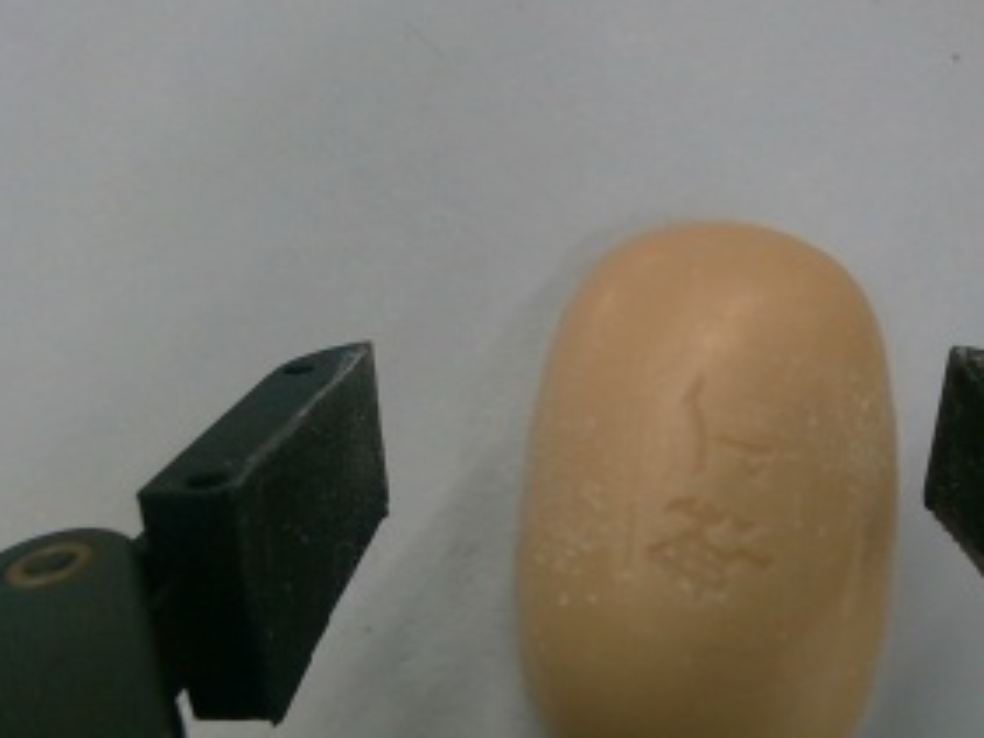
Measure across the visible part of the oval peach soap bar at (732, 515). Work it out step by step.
True span: about 5.4 cm
Opposite edges: (528, 497), (890, 530)
Span in pixels = sqrt((890 - 528)^2 + (530 - 497)^2) = 364 px
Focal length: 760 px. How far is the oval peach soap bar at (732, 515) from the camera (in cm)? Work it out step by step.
Distance = focal length * true span / span in pixels = 760 * 5.4 / 364 = 11.3 cm
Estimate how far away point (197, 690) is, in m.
0.076
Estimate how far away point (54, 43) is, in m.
0.158
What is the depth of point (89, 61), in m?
0.157
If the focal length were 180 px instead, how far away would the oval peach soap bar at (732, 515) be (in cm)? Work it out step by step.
Distance = focal length * true span / span in pixels = 180 * 5.4 / 364 = 2.7 cm
